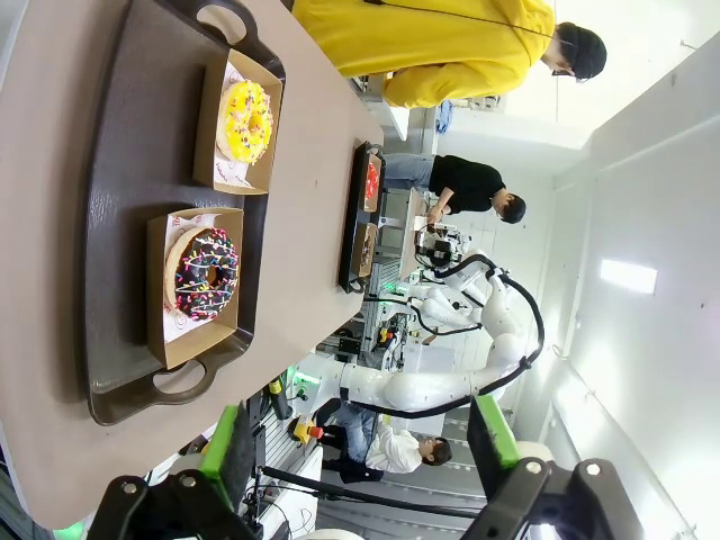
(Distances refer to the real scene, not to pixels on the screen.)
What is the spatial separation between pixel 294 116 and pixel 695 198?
281.7 centimetres

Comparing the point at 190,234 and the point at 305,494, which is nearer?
the point at 190,234

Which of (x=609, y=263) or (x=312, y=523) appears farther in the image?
(x=609, y=263)

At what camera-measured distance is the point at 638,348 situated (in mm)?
2546

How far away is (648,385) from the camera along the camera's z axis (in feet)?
7.47

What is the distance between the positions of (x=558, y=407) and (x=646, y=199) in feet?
7.38

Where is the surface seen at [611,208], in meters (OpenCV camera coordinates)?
(2.502, -0.660, 3.465)

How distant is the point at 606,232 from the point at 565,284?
1167 mm

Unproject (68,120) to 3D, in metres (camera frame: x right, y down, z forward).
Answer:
(-0.211, -0.112, 0.227)

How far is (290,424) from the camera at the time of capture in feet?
4.14

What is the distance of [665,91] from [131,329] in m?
3.86

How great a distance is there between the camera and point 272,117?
45.8 cm

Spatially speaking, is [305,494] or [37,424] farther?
[305,494]

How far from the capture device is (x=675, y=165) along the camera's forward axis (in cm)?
233.9

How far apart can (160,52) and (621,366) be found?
3.47m

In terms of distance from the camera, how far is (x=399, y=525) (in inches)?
133.73

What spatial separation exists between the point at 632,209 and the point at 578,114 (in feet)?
5.78

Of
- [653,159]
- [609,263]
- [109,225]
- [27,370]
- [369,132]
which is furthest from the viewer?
[609,263]

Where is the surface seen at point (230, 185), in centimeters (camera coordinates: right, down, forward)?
(-14.4, -10.1, 43.4)

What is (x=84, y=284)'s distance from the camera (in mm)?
262

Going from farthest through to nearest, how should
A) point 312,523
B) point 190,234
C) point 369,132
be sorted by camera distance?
1. point 312,523
2. point 369,132
3. point 190,234

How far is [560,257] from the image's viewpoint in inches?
183.72

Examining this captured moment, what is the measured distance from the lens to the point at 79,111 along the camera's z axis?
235 millimetres
